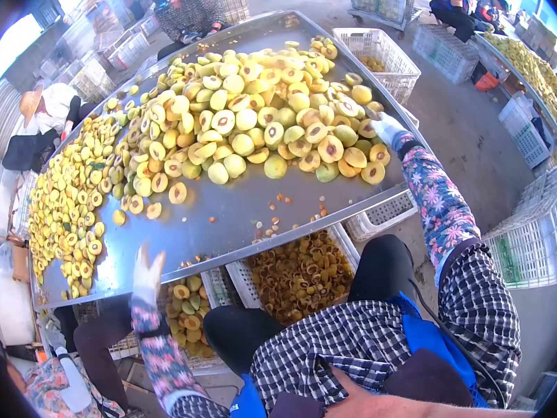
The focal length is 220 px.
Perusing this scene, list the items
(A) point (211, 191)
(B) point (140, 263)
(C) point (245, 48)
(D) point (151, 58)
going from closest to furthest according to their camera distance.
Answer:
(B) point (140, 263) < (A) point (211, 191) < (C) point (245, 48) < (D) point (151, 58)

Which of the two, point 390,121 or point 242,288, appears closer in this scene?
point 390,121

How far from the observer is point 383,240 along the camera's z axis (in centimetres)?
47.2

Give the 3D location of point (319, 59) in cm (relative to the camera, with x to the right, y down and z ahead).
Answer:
(12.9, -48.6, 56.8)

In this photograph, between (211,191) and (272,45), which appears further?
(272,45)

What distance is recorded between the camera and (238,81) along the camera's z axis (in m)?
0.480

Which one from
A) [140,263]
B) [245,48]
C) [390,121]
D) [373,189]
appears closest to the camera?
[140,263]

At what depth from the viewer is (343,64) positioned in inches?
25.56

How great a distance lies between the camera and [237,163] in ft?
1.747

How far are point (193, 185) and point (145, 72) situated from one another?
0.890 m

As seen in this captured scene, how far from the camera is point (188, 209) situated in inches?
21.92

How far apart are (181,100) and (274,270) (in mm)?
610

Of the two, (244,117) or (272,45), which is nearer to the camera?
(244,117)

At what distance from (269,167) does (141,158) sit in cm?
40.7

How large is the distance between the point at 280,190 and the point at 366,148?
0.810 ft

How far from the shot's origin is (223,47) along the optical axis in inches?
30.12

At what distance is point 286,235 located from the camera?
0.453 meters

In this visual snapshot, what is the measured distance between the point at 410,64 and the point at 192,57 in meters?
1.080

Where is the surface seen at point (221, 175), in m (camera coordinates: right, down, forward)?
(-0.144, -0.083, 0.523)

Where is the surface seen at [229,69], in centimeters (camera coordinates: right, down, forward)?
(-13.9, -38.2, 48.8)

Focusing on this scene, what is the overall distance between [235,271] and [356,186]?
423mm

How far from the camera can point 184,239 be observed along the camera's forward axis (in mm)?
543

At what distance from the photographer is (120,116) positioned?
0.737m
